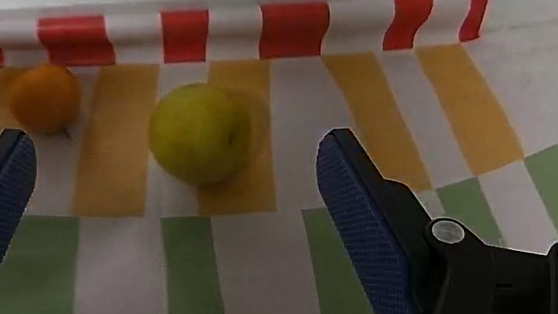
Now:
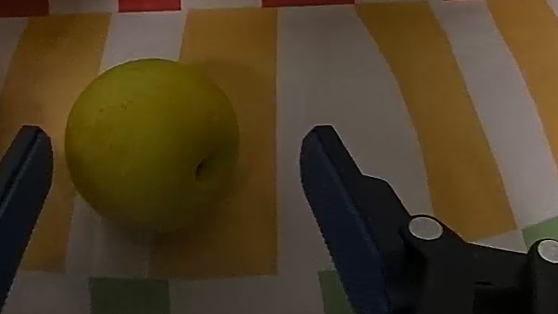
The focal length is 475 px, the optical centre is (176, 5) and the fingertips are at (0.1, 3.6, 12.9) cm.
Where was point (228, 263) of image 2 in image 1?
[245, 204]
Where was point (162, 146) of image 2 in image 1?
[210, 124]
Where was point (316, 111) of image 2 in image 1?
[298, 122]
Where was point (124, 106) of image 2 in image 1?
[186, 105]
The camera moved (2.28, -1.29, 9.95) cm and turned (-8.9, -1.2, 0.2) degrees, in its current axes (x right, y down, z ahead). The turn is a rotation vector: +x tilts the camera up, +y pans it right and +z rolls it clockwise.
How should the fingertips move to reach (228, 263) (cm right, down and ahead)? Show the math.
In image 1: (245, 204)
Lens distortion: large, but it has little effect on this depth
With the camera's turn undone = (245, 204) rotated by (8.9, 1.2, -0.2) degrees = (252, 122)
Parallax in y = 122 - 263 = -141 px
Pixels from centre = 122 - 5 = 117 px
Depth = (focal length * move down - pixels from centre * move ahead) / parallax = (475 * (-1.29) - 117 * 9.95) / (-141) = (-612.75 - 1164.15) / (-141) = -1776.9 / (-141) = 12.6 cm
Right of the camera ~ 1.6 cm
Down from the camera ~ 7.7 cm
Offset = (right, down, depth) - fingertips = (1.6, 7.7, 12.6) - (0.1, 3.6, 12.9) = (1.5, 4.1, -0.3) cm
Between the fingers? no
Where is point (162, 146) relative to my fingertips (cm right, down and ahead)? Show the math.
In image 1: (210, 124)
Lens distortion: small
With the camera's turn undone = (210, 124) rotated by (8.9, 1.2, -0.2) degrees = (219, 48)
Parallax in y = 48 - 146 = -98 px
Pixels from centre = 48 - 5 = 43 px
Depth = (focal length * move down - pixels from centre * move ahead) / parallax = (475 * (-1.29) - 43 * 9.95) / (-98) = (-612.75 - 427.85) / (-98) = -1040.6 / (-98) = 10.6 cm
Right of the camera ~ -0.3 cm
Down from the camera ~ 3.3 cm
Offset = (right, down, depth) - fingertips = (-0.3, 3.3, 10.6) - (0.1, 3.6, 12.9) = (-0.4, -0.3, -2.3) cm
Between the fingers? yes
